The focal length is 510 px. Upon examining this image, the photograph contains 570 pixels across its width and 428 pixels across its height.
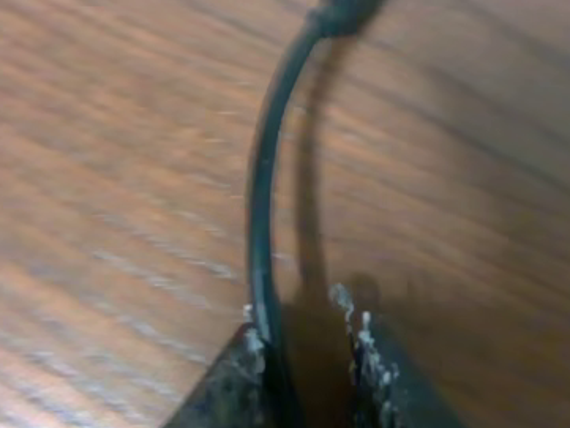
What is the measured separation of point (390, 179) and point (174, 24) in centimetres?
6.4

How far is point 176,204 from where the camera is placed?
110 millimetres

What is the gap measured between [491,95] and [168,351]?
0.299 ft

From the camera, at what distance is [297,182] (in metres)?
0.11

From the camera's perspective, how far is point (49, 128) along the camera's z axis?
0.376ft

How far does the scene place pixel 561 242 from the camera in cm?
10.8

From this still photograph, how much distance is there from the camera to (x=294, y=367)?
0.333 feet

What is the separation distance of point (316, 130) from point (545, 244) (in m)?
0.06

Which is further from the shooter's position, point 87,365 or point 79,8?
point 79,8

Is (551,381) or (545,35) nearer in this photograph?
(551,381)

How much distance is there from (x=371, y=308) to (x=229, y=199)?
0.123 ft

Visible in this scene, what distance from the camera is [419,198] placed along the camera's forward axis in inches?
4.37

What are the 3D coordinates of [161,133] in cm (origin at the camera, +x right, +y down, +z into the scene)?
(-2.7, -1.8, 11.4)

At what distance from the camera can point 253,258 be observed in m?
0.11

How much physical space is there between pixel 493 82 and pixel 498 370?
65 millimetres

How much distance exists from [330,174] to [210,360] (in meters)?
0.05

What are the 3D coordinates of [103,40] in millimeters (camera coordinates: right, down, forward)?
(-43, -41, 121)

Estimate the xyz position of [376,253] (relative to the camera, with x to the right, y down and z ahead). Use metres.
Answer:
(0.019, 0.008, 0.108)

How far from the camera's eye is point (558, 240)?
0.356ft

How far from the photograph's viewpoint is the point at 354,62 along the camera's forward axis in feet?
0.39
